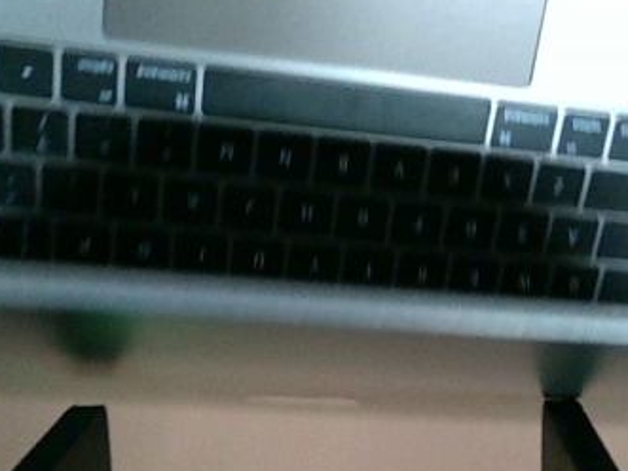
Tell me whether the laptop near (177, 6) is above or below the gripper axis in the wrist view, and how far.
Up by 9.7 cm

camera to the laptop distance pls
Around 22.0 cm

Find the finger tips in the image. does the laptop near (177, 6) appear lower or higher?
Higher

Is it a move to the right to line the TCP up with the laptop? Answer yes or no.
No

